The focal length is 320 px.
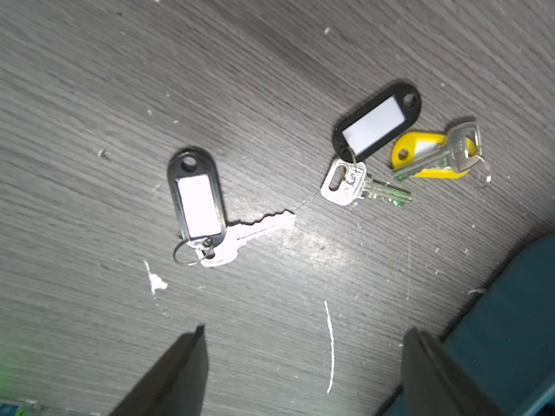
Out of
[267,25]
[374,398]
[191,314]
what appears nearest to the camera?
[267,25]

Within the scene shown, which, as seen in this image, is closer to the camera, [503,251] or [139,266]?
[139,266]

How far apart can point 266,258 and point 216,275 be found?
0.028 meters

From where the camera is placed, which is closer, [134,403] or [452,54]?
[134,403]

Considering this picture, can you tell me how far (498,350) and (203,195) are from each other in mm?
185

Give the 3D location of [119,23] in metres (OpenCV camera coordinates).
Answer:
(-0.061, -0.068, 0.122)

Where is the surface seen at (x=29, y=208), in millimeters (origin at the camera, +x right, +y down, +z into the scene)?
(-111, -1, 151)

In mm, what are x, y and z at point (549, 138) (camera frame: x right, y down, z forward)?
(155, -37, 170)

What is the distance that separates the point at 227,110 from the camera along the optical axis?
141 millimetres

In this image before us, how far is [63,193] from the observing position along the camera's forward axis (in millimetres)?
149

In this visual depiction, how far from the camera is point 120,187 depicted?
15.1 cm

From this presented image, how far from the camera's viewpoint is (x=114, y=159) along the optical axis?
14.5cm

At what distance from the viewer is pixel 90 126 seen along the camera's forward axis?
138 mm

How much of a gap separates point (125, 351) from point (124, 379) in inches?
0.84

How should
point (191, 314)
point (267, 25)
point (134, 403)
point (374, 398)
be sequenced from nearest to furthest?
1. point (134, 403)
2. point (267, 25)
3. point (191, 314)
4. point (374, 398)

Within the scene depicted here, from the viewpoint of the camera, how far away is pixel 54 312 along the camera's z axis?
17.7 centimetres

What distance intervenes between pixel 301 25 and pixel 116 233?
0.412ft

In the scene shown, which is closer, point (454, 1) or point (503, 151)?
point (454, 1)

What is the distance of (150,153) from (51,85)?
0.144 ft

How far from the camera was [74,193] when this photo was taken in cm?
15.0

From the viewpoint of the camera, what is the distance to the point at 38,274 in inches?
6.53

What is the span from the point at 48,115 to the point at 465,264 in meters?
0.237

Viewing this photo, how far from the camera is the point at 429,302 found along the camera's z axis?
21.3cm
